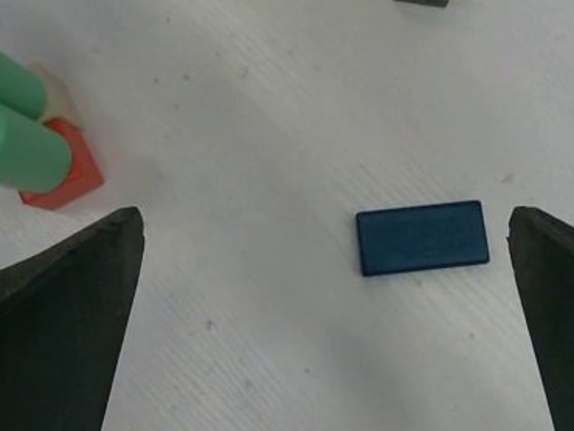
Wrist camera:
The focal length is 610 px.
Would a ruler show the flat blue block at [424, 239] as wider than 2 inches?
nope
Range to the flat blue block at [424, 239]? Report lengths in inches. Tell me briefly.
Somewhere near 11.0 inches.
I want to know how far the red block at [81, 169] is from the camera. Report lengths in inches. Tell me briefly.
About 10.8 inches.
